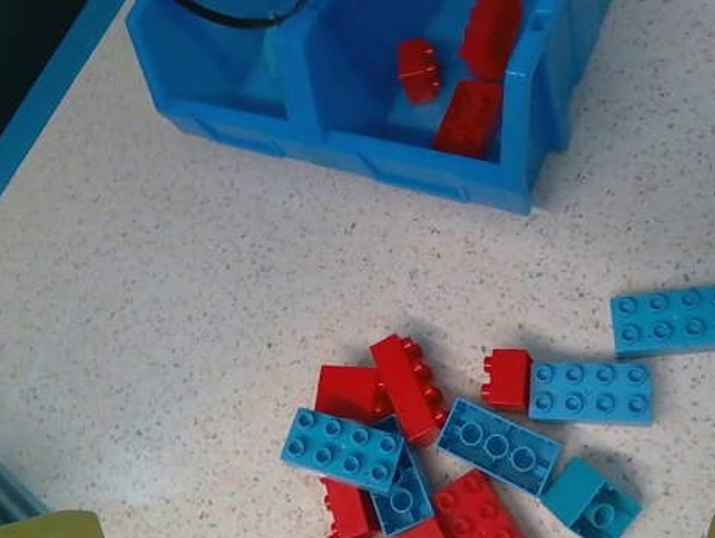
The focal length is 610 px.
depth from camera for point (447, 36)
a: 102 centimeters
b: 47 centimeters
c: 10 centimeters
d: 22 centimeters
=> b
From where this photo was taken, how far away is point (17, 325)?
a: 15 centimeters
b: 7 centimeters
c: 55 centimeters
d: 28 centimeters
=> c
Work out how far point (271, 56) is from the camera's viewpoint.
a: 24 centimeters
b: 108 centimeters
c: 51 centimeters
=> c
Let me know whether point (396, 73) is farther from the camera than 19 centimeters.
a: Yes
b: No
=> a
Tell me how far into the scene point (511, 413) sits, measured from the camera.
a: 34 centimeters
b: 52 centimeters
=> a
Which is closer to where the photo was taken from, point (646, 68) or point (169, 67)?
a: point (646, 68)
b: point (169, 67)
=> a
